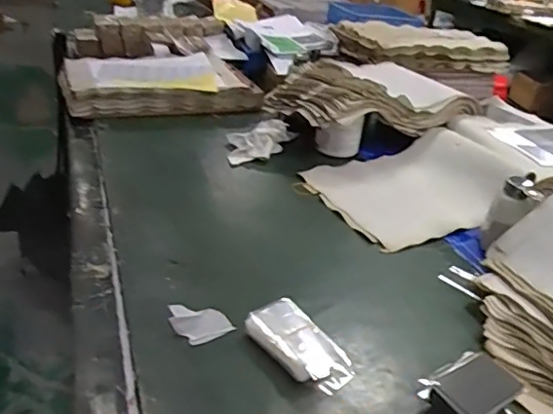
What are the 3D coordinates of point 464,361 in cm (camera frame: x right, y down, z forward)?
(20.5, 16.9, 58.7)

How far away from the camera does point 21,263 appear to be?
1.90 m

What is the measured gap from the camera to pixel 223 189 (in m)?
0.98

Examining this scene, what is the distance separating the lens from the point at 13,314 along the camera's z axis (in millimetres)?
1752

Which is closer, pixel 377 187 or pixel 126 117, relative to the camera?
pixel 377 187

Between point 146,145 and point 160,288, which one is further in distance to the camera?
point 146,145

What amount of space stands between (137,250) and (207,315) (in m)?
0.17

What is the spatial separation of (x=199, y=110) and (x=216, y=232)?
535mm

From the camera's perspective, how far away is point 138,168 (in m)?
1.03

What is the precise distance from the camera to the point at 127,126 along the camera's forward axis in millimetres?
1200

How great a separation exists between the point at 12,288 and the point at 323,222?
4.554 feet

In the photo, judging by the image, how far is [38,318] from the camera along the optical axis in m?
1.71

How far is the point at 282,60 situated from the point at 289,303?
1.04 metres

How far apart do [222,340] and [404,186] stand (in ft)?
1.87

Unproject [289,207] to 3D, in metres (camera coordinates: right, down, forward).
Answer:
(0.022, 0.000, 0.959)

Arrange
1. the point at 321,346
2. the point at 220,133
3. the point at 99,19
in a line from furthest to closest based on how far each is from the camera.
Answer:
1. the point at 99,19
2. the point at 220,133
3. the point at 321,346

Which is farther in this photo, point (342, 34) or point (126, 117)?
point (342, 34)

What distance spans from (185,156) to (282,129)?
22.7 centimetres

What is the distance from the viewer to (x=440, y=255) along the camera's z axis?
88.0 centimetres

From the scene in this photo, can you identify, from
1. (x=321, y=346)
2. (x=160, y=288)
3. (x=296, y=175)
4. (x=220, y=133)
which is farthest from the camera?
(x=220, y=133)

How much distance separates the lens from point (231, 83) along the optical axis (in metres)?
1.42

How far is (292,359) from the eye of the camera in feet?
2.00

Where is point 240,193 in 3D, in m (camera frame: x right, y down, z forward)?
(-0.065, -0.025, 0.984)
